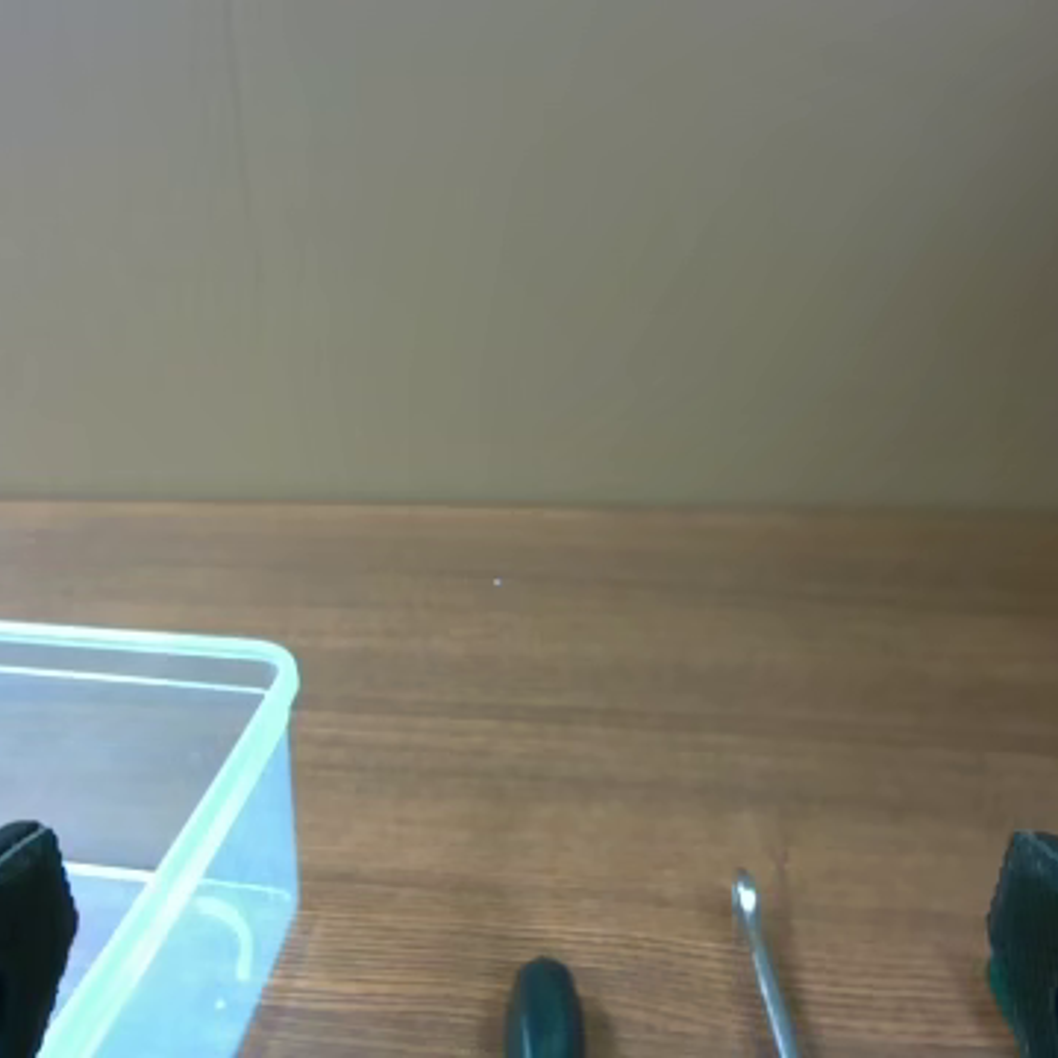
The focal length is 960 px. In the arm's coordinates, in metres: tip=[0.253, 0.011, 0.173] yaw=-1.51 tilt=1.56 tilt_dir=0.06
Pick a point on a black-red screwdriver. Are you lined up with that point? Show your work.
Black-red screwdriver: at (545, 1009)
Spot straight below the gripper: below the image
Offset right in the image ≈ 0.001 m
Offset up in the image ≈ 0.125 m
Image right, in the arm's axes = (cos(yaw), sin(yaw)) = (cos(-1.51), sin(-1.51)) = (0.061, -0.998)
Image up, in the arm's axes = (-sin(yaw), cos(yaw)) = (0.998, 0.061)
Move = offset right × image right + offset up × image up = 0.001 × (0.061, -0.998) + 0.125 × (0.998, 0.061) = (0.125, 0.007) m
New position = tip + move = (0.253, 0.011) + (0.125, 0.007) = (0.378, 0.018) m
Length of the move = √(0.125² + 0.007²) = 0.125 m
Lined up (within 0.02 m)? 0.125 ≥ 0.02, so no
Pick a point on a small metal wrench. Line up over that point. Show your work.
Small metal wrench: at (777, 1015)
Spot straight below the gripper: below the image
Offset right in the image ≈ 0.071 m
Offset up in the image ≈ 0.129 m
Image right, in the arm's axes = (cos(yaw), sin(yaw)) = (cos(-1.51), sin(-1.51)) = (0.061, -0.998)
Image up, in the arm's axes = (-sin(yaw), cos(yaw)) = (0.998, 0.061)
Move = offset right × image right + offset up × image up = 0.071 × (0.061, -0.998) + 0.129 × (0.998, 0.061) = (0.133, -0.063) m
New position = tip + move = (0.253, 0.011) + (0.133, -0.063) = (0.386, -0.052) m
Length of the move = √(0.133² + (-0.063)²) = 0.147 m
Lined up before moving (within 0.02 m)? 0.147 ≥ 0.02, so no
